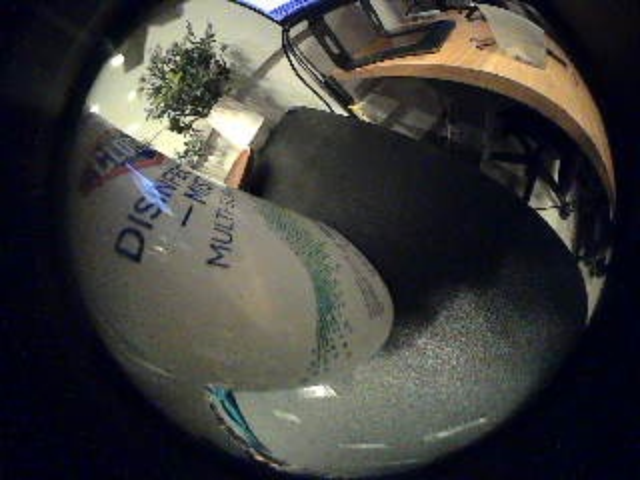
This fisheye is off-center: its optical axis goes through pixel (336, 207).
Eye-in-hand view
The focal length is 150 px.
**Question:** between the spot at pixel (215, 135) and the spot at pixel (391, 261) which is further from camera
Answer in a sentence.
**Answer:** Checking the spot at pixel (215, 135) against the spot at pixel (391, 261), the farther from the camera turns out to be the spot at pixel (215, 135).

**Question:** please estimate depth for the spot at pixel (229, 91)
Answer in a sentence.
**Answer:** Looking through the camera, the spot at pixel (229, 91) is about 0.299 metres away.

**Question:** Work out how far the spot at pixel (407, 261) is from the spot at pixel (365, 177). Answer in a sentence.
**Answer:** Measured point to point, the spot at pixel (407, 261) and the spot at pixel (365, 177) are 0.064 metres apart.

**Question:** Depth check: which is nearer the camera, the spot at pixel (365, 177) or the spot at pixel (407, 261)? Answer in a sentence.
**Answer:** The spot at pixel (365, 177) and the spot at pixel (407, 261) differ in depth, and the closer of them is the spot at pixel (407, 261).

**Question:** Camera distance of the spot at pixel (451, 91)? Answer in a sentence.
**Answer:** The spot at pixel (451, 91) appears at a camera distance of 0.512 metres.

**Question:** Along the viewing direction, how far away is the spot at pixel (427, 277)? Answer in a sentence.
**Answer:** In camera coordinates, the spot at pixel (427, 277) has a depth of 0.061 metres.

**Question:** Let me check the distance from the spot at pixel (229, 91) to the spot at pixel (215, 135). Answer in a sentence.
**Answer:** The direct distance between the spot at pixel (229, 91) and the spot at pixel (215, 135) works out to 0.146 metres.

